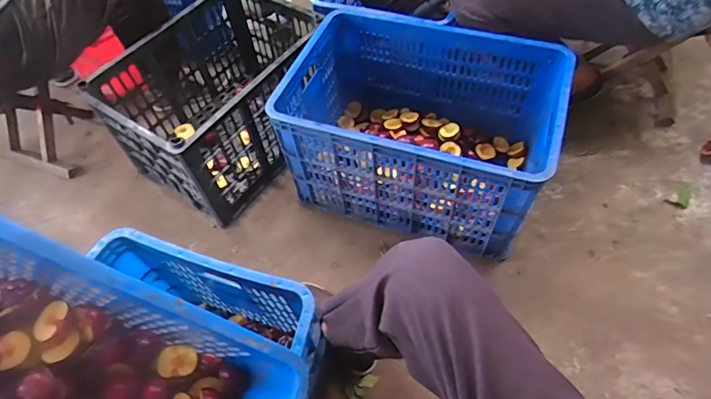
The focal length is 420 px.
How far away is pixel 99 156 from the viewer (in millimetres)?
1264

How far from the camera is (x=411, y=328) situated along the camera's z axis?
464mm

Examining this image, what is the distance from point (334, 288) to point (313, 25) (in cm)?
63.4

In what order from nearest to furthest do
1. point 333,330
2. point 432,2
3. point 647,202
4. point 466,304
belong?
point 466,304, point 333,330, point 647,202, point 432,2

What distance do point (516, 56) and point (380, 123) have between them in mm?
368

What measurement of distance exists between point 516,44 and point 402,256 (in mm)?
628

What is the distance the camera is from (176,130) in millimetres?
1148

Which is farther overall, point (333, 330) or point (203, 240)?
point (203, 240)

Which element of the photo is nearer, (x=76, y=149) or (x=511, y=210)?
(x=511, y=210)

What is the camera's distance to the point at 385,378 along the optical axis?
0.813 m

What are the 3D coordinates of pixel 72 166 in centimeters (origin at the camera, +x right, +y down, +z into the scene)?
(-75.8, -8.8, 113.8)

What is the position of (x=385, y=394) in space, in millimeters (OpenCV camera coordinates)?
(58, 379, 804)

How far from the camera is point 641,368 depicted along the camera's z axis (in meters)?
0.782

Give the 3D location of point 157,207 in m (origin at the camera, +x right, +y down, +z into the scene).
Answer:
(-0.585, 0.024, 1.246)

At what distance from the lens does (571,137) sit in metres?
1.112

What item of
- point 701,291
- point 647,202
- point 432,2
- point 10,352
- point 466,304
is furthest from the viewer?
point 432,2

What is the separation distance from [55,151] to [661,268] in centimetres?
152.8

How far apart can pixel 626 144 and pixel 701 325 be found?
484mm

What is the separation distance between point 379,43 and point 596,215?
25.85 inches

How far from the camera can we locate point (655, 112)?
43.43 inches

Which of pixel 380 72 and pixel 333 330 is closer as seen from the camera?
pixel 333 330

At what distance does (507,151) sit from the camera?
1073 millimetres

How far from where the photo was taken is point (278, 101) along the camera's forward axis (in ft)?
2.733
